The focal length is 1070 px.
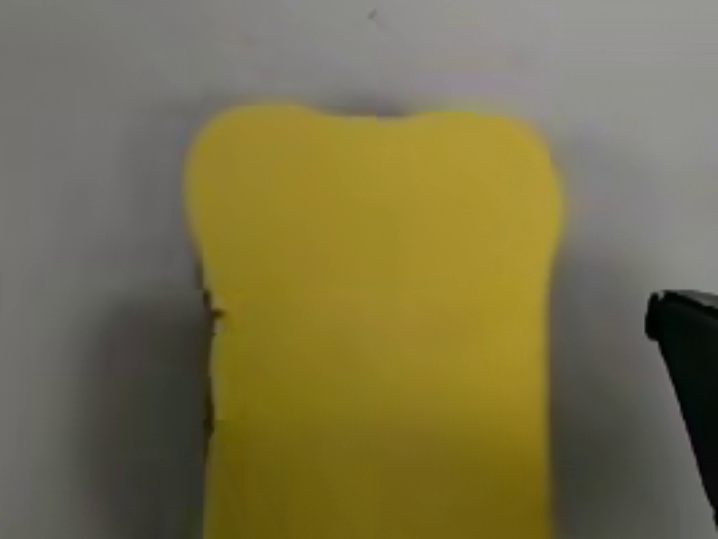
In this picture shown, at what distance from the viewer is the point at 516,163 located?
10.6cm

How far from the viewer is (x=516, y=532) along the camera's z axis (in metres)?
0.096

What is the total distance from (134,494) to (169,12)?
0.056 metres

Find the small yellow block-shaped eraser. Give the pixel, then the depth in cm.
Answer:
(380,461), 9.4 cm

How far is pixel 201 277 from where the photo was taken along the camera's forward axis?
0.359ft

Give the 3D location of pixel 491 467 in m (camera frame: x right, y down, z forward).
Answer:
(0.011, 0.017, 0.096)

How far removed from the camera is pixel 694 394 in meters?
0.095

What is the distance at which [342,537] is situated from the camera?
9.2 centimetres

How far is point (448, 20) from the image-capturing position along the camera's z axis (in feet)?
0.416

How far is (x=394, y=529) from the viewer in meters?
0.093

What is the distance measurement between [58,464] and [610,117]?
0.071m

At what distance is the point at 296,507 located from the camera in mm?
92

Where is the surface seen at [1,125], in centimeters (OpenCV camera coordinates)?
(-4.0, -1.6, 11.7)

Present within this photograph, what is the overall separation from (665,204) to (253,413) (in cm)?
5.4
